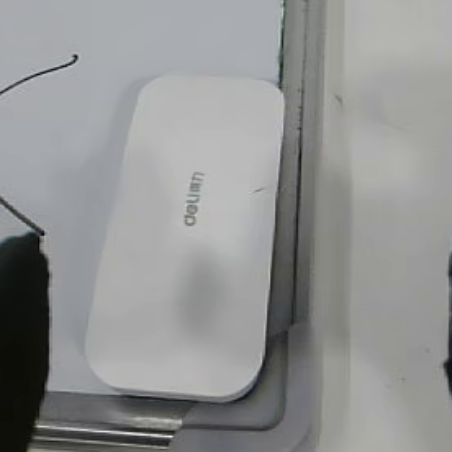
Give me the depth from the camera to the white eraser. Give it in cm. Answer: 28.4 cm
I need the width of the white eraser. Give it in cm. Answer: 5.9 cm
